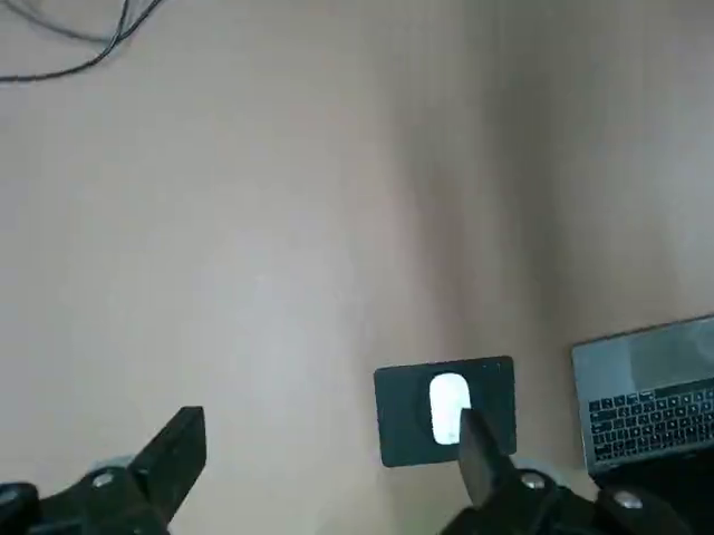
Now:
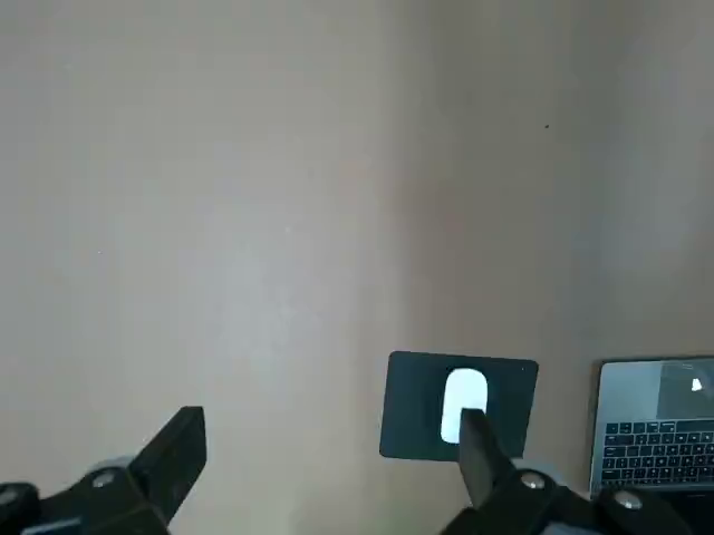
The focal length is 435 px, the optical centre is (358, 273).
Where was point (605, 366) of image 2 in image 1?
[575, 349]
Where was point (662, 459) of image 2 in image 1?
[648, 427]
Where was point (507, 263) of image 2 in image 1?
[464, 272]
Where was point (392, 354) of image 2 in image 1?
[375, 372]
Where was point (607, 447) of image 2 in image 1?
[594, 424]
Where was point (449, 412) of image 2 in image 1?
[437, 417]
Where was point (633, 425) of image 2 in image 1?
[613, 399]
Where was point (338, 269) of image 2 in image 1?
[312, 303]
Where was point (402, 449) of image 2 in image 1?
[402, 457]
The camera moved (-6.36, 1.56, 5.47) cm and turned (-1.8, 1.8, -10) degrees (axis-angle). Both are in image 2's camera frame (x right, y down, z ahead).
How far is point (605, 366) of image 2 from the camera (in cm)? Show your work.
In image 1: (575, 349)
Lens distortion: small
Without the rotation = (575, 349) rotated by (1.8, -1.8, 10) degrees = (542, 369)
Shift in x = 542 - 605 = -63 px
Pixels from centre = 542 - 358 = 184 px
Depth = (focal length × move right - pixels from centre × move ahead) / shift = (435 × (-6.36) - 184 × 5.47) / (-63) = (-2766.6 - 1006.48) / (-63) = -3773.08 / (-63) = 59.9 cm
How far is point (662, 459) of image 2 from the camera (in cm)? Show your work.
In image 1: (648, 427)
Lens distortion: small
Without the rotation = (648, 427) rotated by (1.8, -1.8, 10) degrees = (597, 454)
Shift in x = 597 - 662 = -65 px
Pixels from centre = 597 - 358 = 239 px
Depth = (focal length × move right - pixels from centre × move ahead) / shift = (435 × (-6.36) - 239 × 5.47) / (-65) = (-2766.6 - 1307.33) / (-65) = -4073.93 / (-65) = 62.7 cm
